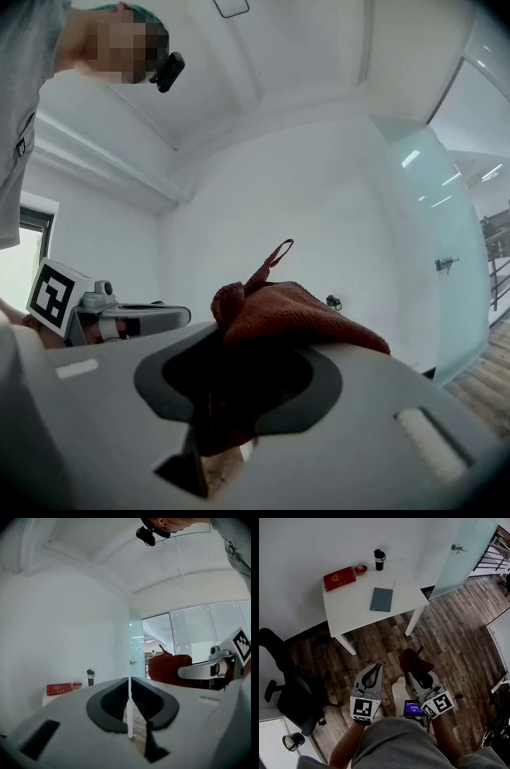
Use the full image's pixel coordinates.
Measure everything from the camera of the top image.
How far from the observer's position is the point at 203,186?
4.728 ft

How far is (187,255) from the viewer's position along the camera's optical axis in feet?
4.57

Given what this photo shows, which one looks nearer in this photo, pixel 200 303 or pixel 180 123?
pixel 200 303

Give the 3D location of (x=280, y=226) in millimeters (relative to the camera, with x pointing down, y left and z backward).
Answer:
(-226, -204, -1182)

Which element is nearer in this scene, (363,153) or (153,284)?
(363,153)

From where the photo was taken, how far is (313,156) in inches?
45.84

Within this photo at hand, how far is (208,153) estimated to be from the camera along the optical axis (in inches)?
59.14

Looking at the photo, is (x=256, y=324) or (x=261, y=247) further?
(x=261, y=247)

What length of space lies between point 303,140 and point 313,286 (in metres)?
1.32

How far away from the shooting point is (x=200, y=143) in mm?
1580

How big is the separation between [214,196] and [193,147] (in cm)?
94.5

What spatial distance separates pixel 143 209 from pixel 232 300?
6.237ft

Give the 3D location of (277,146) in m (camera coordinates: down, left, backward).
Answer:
(-1.060, -0.235, -1.269)

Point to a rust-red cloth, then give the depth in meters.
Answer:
(291, 310), 0.081 meters

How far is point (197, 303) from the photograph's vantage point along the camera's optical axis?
51.33 inches

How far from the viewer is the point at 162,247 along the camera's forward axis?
1511mm

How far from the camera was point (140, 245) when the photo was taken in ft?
4.40

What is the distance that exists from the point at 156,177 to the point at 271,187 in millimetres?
1052
